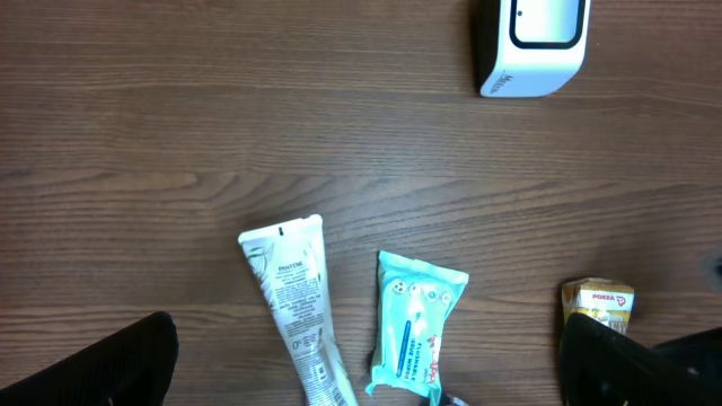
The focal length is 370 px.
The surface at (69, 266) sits 327 mm from the camera.
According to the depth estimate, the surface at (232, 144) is 358 mm from the camera.
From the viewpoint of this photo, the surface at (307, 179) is 364 mm away.
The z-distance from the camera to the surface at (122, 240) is 336 mm.
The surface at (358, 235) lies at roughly 365 mm from the camera.
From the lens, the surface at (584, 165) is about 407 mm away.
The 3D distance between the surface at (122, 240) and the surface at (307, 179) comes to 179 mm.
